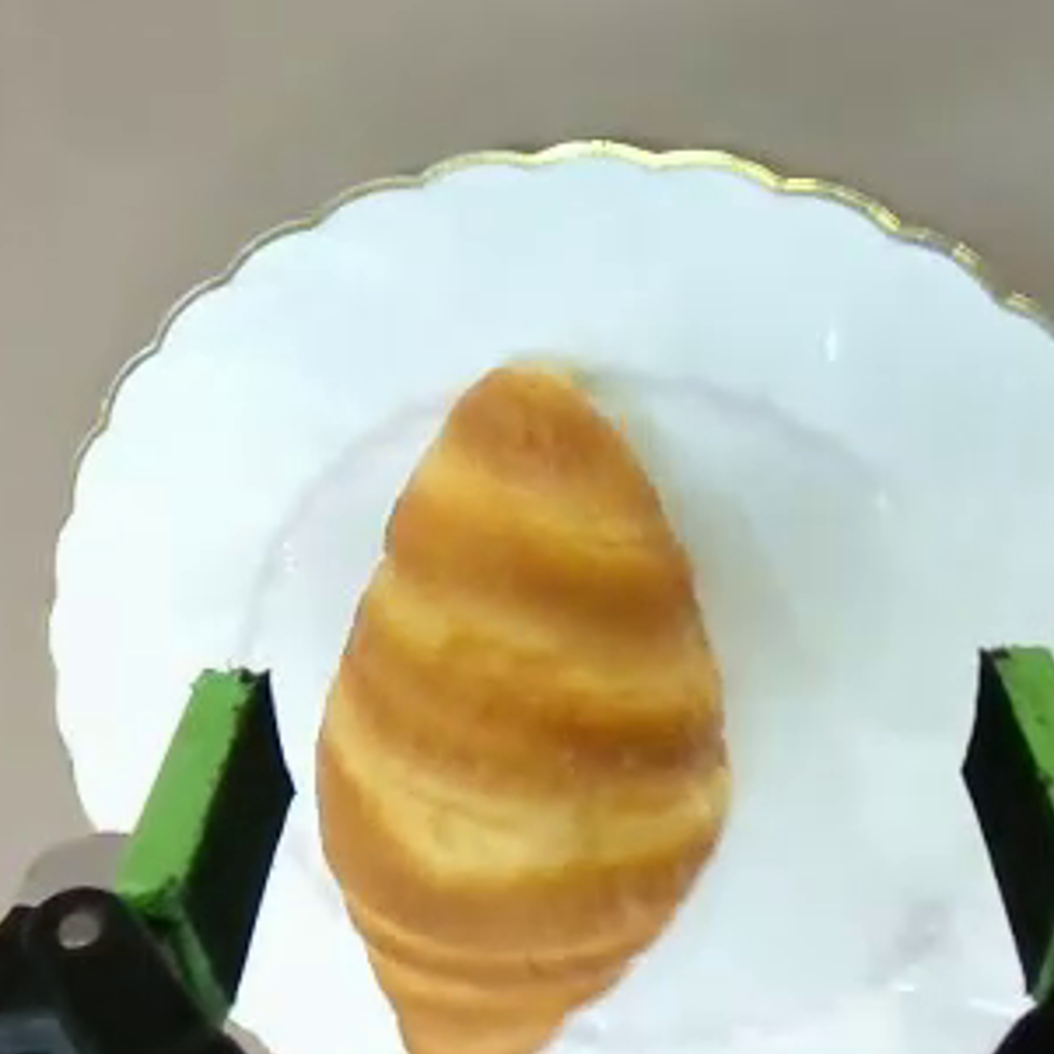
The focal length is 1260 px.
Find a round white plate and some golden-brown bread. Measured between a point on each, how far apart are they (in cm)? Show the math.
Round white plate: at (894, 474), depth ≈ 19.9 cm
Golden-brown bread: at (519, 754), depth ≈ 18.5 cm
Gap in the image plane ≈ 7.3 cm
Depth gap = 19.9 - 18.5 = 1.4 cm
Distance = √(gap in the image plane² + depth gap²) = √(7.3² + 1.4²) = 7.4 cm
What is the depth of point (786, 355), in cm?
19.8
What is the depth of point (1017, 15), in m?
0.191
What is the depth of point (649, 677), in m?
0.192
